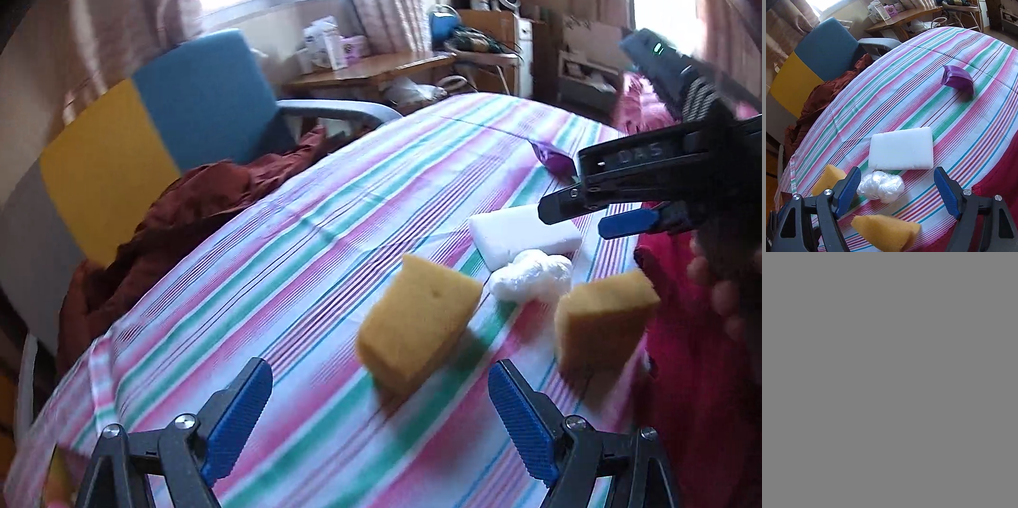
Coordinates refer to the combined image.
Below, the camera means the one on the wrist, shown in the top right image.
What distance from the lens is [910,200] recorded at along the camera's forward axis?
0.135 metres

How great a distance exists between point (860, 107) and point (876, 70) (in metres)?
0.133

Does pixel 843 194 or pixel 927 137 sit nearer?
pixel 843 194

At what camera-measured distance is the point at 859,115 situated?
265mm

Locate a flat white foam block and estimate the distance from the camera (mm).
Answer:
(900, 148), 159 mm

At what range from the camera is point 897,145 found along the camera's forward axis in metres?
0.163

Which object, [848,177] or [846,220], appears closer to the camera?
[848,177]

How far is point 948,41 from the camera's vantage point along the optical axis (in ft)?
0.844

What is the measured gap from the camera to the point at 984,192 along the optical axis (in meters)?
0.080

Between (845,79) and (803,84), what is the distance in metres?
0.518

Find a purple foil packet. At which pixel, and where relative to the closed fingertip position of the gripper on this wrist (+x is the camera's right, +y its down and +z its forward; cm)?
(957, 79), offset (9.6, -12.3, 3.3)

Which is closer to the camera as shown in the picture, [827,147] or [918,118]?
[918,118]

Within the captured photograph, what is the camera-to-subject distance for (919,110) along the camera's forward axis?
197mm

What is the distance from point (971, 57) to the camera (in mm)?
196

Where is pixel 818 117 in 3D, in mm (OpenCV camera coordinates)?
(-273, -35, 383)

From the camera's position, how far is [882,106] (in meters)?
0.241

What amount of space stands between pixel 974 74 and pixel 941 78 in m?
0.070

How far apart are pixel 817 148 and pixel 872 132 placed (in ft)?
0.675

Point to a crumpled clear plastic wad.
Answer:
[881, 186]

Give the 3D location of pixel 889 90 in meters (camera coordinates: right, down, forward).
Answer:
(-0.005, -0.079, 0.256)
